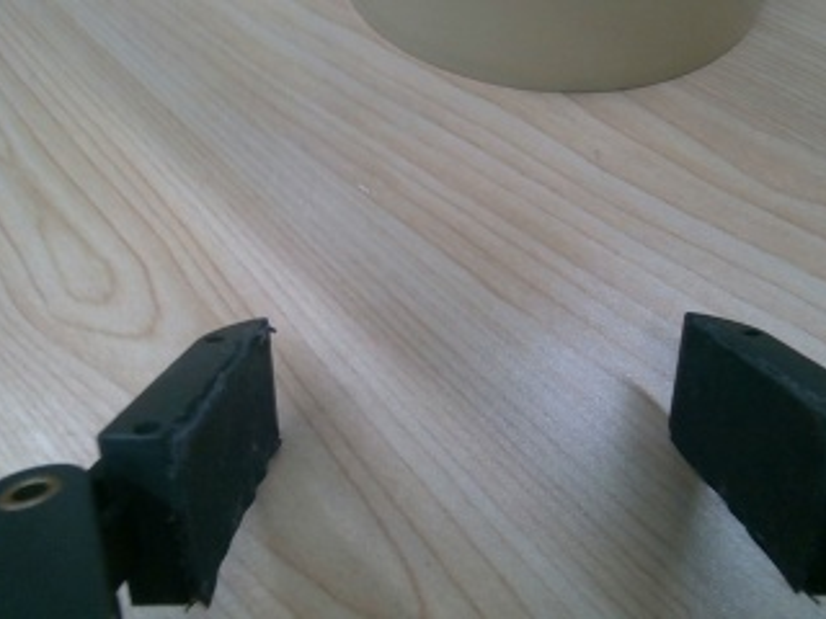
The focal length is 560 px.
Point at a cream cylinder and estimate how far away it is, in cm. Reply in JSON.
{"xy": [571, 45], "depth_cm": 13.8}
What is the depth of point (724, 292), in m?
0.119
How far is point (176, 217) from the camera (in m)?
0.129
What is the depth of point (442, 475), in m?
0.100
